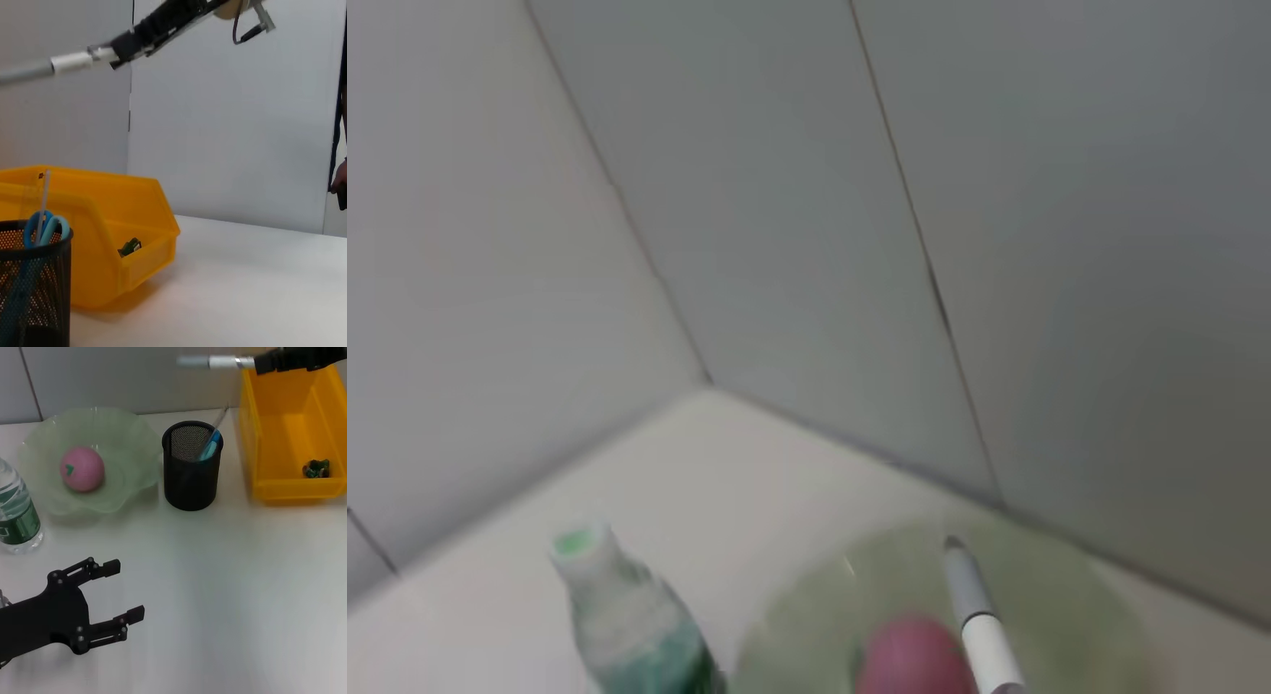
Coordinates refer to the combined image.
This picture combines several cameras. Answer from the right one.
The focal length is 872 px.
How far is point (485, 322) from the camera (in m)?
0.808
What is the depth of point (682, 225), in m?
0.762
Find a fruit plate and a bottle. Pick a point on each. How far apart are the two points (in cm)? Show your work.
Fruit plate: at (1069, 609), depth ≈ 47.9 cm
Bottle: at (623, 614), depth ≈ 44.8 cm
Difference across the image ≈ 23.6 cm
Depth difference = 47.9 - 44.8 = 3.1 cm
Total distance = √(difference across the image² + depth difference²) = √(23.6² + 3.1²) = 23.8 cm
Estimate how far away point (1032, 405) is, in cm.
52.4
